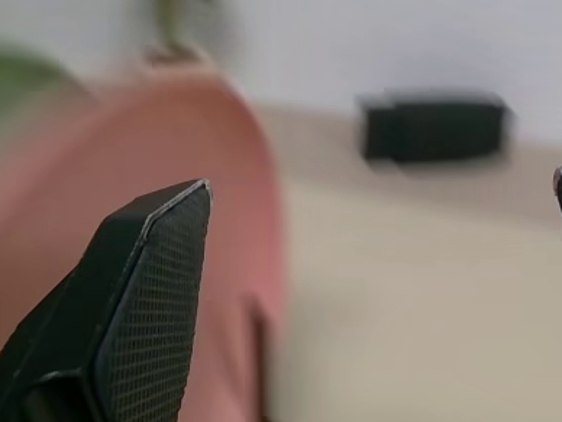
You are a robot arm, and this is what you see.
Operator: is the surface at (187, 248) behind the surface at (120, 255) depth-wise
Robot: yes
Operator: is the surface at (222, 87) behind the surface at (145, 338) depth-wise
Robot: yes
Operator: depth of the surface at (107, 409)
Robot: 2.5 inches
Operator: Compute the depth of the surface at (78, 340) in camera coordinates.
Robot: 2.5 inches
Operator: Measure the surface at (187, 248) to the surface at (145, 338), straight line.
Robot: 0.8 inches
